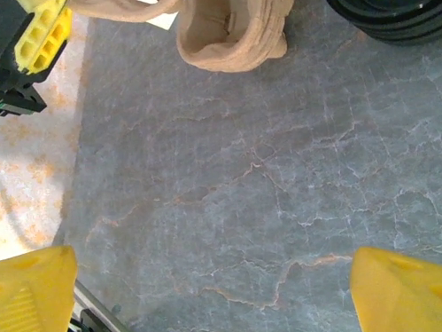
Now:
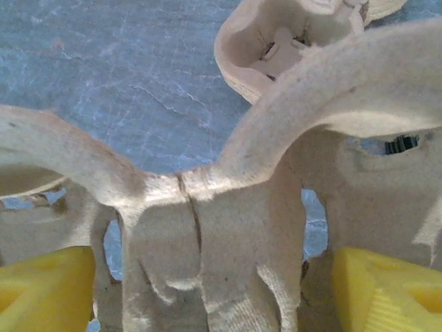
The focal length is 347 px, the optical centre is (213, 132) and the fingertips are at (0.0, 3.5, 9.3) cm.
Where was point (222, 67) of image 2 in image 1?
[190, 60]
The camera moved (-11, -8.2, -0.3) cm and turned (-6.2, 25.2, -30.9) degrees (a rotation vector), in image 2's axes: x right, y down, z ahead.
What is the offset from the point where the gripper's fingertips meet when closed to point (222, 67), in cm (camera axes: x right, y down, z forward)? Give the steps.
In image 1: (190, 60)
Lens distortion: small
Corrected for the turn = (190, 60) rotated by (6.2, -25.2, 30.9) degrees = (86, -35)
Parallax in x = 86 - 222 = -136 px
Pixels from centre = 86 - 213 = -127 px
Depth = (focal length * move right - pixels from centre * move ahead) / parallax = (347 * (-11) - (-127) * (-0.3)) / (-136) = (-3817 - 38.1) / (-136) = -3855.1 / (-136) = 28.3 cm
Right of the camera = (x - centre x) * depth / focal length = (222 - 213) * 28.3 / 347 = 0.7 cm
Down from the camera = (y - centre y) * depth / focal length = (67 - 132) * 28.3 / 347 = -5.3 cm
From the fingertips = (right, down, depth) - fingertips = (0.7, -5.3, 28.3) - (0.0, 3.5, 9.3) = (0.7, -8.8, 19.0) cm
Is that point where the fingertips would close? no
